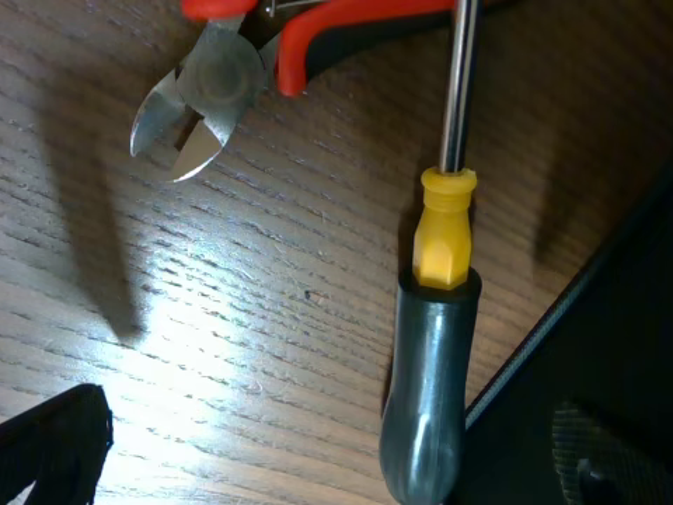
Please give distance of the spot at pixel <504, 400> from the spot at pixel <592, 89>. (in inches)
3.3 in
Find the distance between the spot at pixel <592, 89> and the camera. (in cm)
10.1 cm
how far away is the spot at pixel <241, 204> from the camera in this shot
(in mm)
99 mm
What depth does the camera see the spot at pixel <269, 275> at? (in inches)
4.2 in
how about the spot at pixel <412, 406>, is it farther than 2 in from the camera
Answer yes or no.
yes
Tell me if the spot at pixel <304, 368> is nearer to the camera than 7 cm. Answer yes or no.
no
